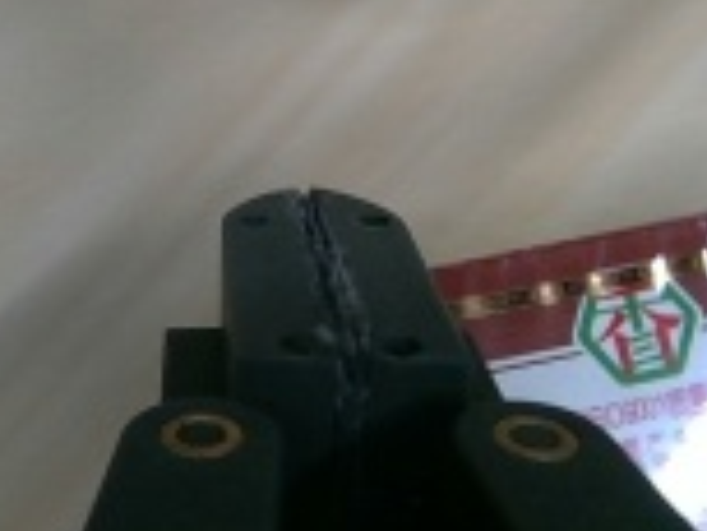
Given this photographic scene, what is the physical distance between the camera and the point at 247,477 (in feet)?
0.227

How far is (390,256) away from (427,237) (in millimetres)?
41

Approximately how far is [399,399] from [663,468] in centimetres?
5.0

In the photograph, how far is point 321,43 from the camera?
0.136 metres

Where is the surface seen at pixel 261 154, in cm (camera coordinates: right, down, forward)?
(-1.3, -1.5, 13.3)

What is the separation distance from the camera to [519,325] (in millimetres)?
128

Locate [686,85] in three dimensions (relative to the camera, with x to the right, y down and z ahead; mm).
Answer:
(45, -25, 144)

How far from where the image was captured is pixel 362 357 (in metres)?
0.082

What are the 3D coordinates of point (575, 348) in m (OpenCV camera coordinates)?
(0.026, 0.010, 0.126)

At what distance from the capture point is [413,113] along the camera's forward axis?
137 millimetres

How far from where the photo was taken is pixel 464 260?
0.442ft

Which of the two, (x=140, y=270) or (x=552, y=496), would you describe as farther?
(x=140, y=270)

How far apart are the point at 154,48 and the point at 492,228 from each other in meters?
0.051

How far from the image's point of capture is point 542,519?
0.067 metres

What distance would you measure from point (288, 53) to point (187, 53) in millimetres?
14

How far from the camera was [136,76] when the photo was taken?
13.2cm

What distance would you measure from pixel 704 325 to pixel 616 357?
0.048ft

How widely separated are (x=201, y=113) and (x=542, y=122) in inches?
1.83

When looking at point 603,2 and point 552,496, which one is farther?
point 603,2

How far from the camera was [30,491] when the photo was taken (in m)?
0.123
